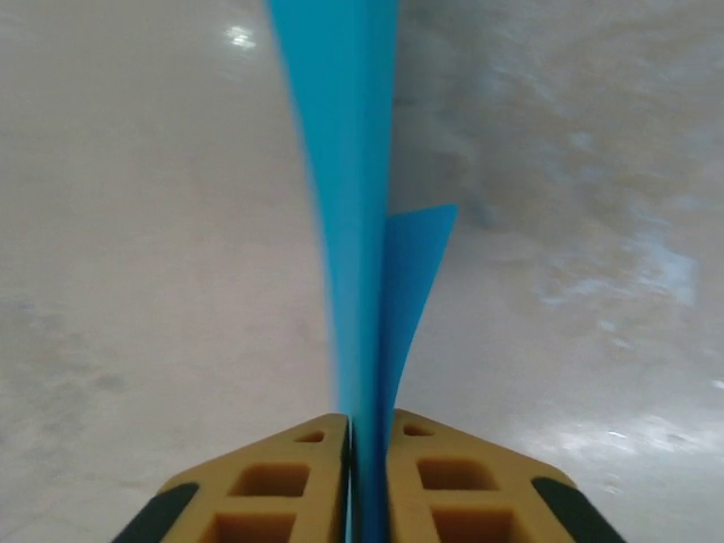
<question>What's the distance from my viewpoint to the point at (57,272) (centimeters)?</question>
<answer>The depth is 24.7 cm.</answer>
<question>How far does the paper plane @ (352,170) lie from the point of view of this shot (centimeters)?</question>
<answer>Looks like 15.8 cm.</answer>
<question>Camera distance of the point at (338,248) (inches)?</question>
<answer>6.6 in, roughly.</answer>
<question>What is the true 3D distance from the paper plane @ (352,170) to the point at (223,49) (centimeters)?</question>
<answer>Around 7.3 cm, point to point.</answer>
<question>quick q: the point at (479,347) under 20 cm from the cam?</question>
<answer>yes</answer>
